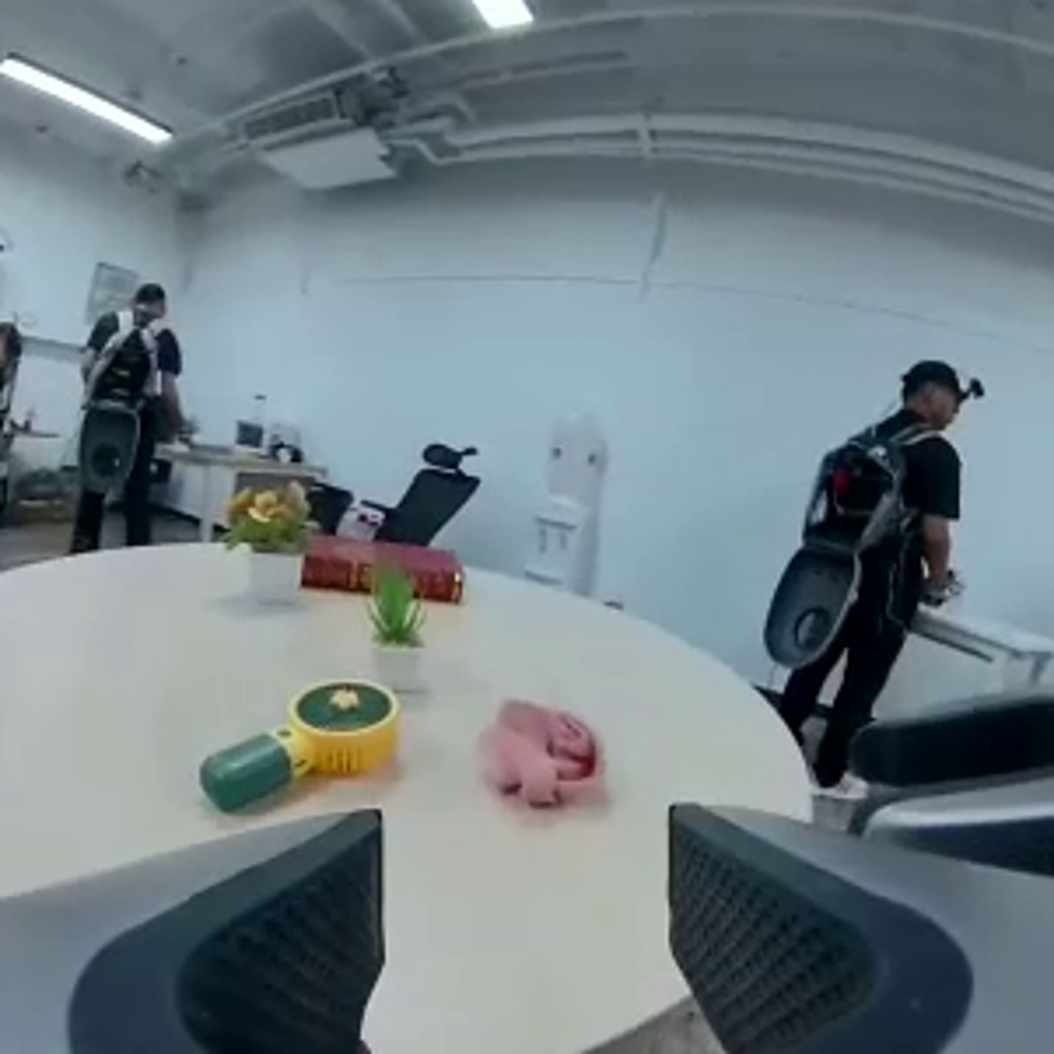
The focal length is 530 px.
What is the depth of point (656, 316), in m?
2.792
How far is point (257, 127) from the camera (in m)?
2.785
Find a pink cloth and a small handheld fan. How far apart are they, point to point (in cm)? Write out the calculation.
Pink cloth: at (537, 754), depth ≈ 35.4 cm
Small handheld fan: at (341, 730), depth ≈ 33.9 cm
Offset across the image ≈ 13.4 cm
Depth offset = 35.4 − 33.9 = 1.5 cm
Distance = √(offset across the image² + depth offset²) = √(13.4² + 1.5²) = 13.5 cm
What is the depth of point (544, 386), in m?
3.046
